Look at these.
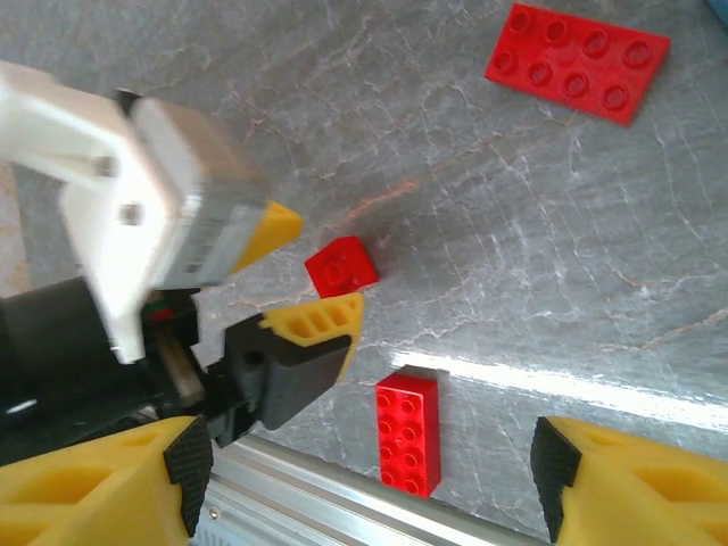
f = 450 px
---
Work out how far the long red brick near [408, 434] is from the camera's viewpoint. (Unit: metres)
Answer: 0.251 metres.
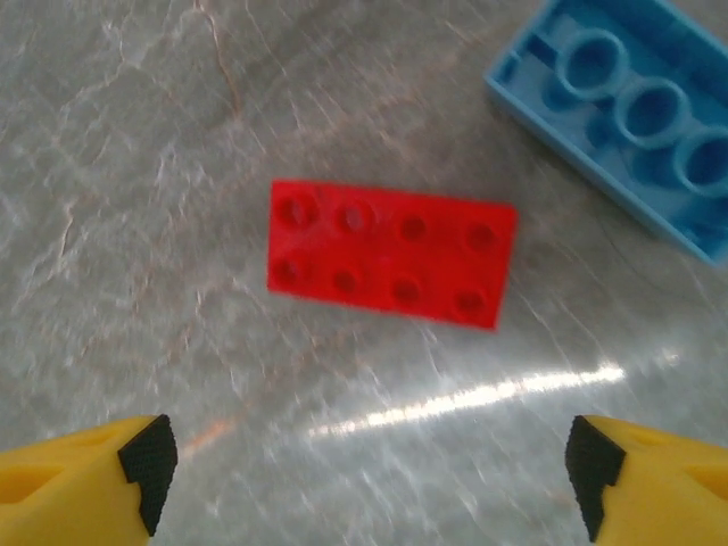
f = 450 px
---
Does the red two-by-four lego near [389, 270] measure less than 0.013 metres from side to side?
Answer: Nope.
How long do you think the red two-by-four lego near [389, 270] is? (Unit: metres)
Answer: 0.063 metres.
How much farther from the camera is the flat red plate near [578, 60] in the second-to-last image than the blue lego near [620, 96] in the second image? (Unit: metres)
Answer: 0.086 metres.
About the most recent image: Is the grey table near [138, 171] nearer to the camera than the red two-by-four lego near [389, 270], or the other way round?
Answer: The red two-by-four lego.
